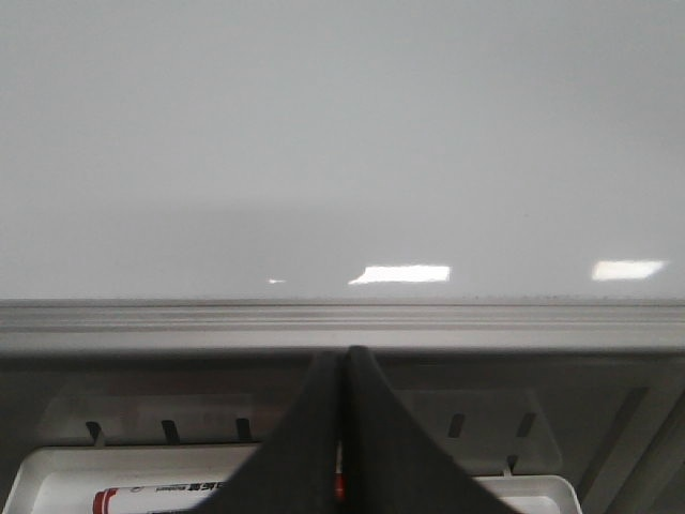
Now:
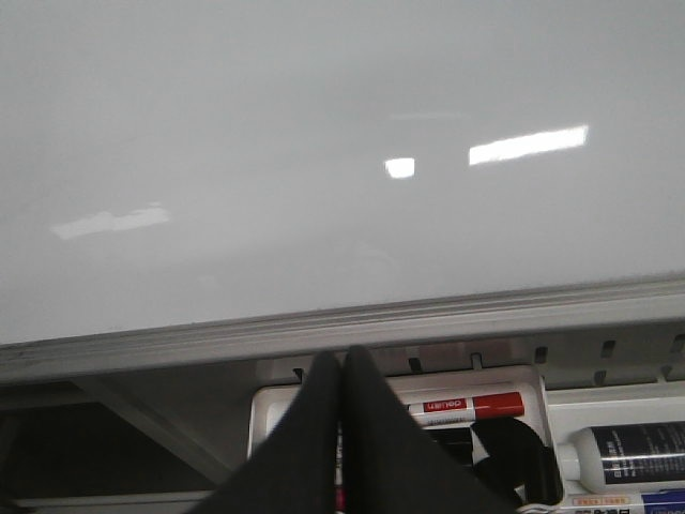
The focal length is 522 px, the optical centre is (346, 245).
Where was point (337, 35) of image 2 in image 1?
[215, 30]
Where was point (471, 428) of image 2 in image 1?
out of view
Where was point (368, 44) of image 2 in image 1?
[248, 47]
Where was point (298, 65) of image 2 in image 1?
[164, 48]
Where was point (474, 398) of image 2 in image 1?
hidden
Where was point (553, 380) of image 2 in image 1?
hidden
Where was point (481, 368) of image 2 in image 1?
hidden
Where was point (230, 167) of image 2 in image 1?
[53, 136]
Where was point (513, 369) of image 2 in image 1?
hidden
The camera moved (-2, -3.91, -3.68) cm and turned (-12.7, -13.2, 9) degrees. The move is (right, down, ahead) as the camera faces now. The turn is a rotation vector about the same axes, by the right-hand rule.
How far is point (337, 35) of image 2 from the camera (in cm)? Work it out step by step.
Same point in image 1: (215, 30)
Lens distortion: small
Without the rotation = (215, 30) rotated by (12.7, 13.2, -9) degrees = (286, -92)
Parallax in y = -92 - 35 = -127 px
Pixels from centre = -92 - 245 = -337 px
Depth = (focal length * move down - pixels from centre * move ahead) / parallax = (522 * (-3.91) - (-337) * (-3.68)) / (-127) = (-2041.02 - 1240.16) / (-127) = -3281.18 / (-127) = 25.8 cm
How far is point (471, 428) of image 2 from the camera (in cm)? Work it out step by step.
Same point in image 1: out of view, so can't triangulate
Depth by eye ≈ 33.9 cm
